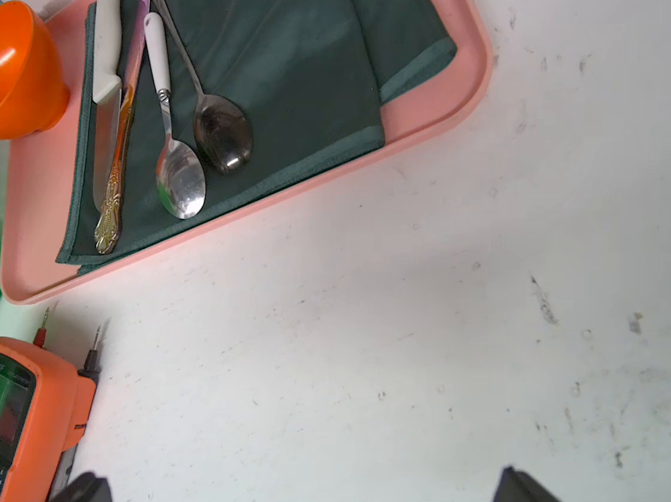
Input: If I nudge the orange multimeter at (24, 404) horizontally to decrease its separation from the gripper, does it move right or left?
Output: right
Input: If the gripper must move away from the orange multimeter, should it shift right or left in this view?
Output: right
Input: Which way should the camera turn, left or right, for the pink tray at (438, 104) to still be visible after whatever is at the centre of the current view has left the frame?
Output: right
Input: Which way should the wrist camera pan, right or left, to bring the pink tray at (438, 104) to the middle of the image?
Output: right
